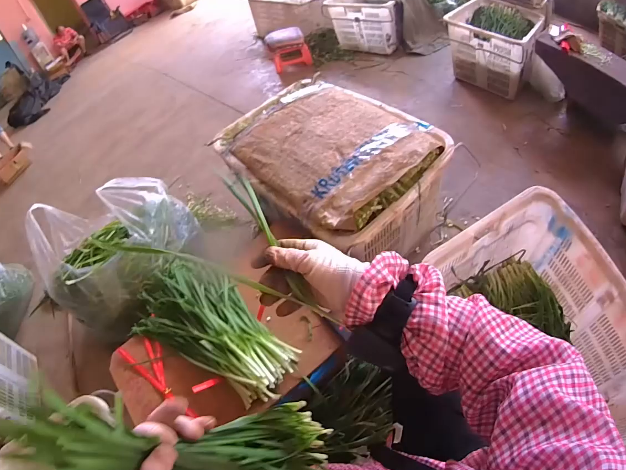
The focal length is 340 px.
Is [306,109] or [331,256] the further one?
[306,109]

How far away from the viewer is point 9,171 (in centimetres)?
215.6

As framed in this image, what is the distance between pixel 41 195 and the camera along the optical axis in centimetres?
193.4

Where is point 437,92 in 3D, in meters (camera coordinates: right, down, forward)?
(0.721, -0.750, 1.665)

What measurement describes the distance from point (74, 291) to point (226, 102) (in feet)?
5.041

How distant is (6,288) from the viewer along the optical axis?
1.054 metres

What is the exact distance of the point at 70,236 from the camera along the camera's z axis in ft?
3.283

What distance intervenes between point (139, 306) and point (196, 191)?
0.778 meters

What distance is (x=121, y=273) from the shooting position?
85.5cm

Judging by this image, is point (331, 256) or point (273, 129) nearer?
point (331, 256)

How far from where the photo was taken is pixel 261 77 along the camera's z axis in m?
2.150

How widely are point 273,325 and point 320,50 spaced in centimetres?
201.8

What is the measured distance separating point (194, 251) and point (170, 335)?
357 millimetres

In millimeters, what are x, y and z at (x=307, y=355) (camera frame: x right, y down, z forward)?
(-3, 245, 672)

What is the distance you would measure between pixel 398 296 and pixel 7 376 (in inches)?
53.03

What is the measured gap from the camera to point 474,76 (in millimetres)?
1581

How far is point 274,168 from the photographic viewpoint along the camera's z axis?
880 millimetres

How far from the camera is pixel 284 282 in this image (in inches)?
16.28

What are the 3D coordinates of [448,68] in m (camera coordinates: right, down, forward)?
(0.923, -1.016, 1.860)

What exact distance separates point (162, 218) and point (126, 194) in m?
0.154
